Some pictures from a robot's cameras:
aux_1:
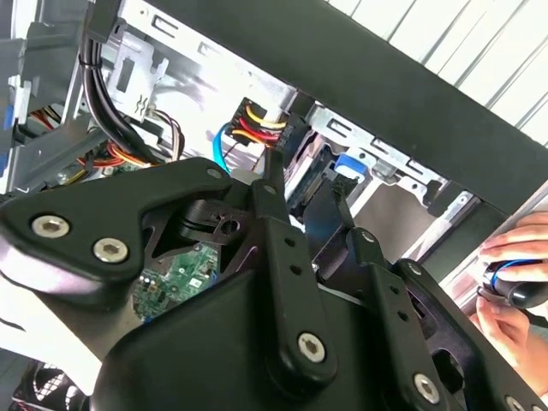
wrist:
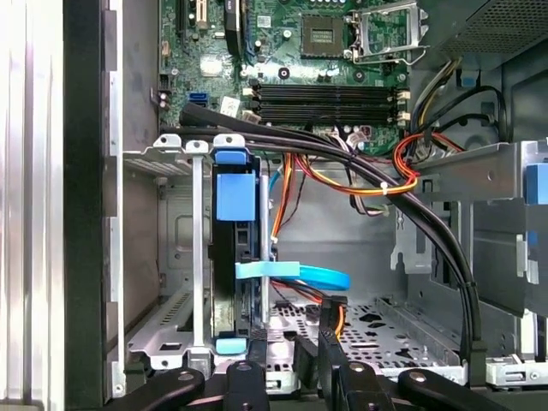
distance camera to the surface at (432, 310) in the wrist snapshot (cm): 29.6
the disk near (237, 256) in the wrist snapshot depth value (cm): 19.4
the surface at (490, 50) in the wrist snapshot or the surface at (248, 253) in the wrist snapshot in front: surface at (248, 253) in the wrist snapshot
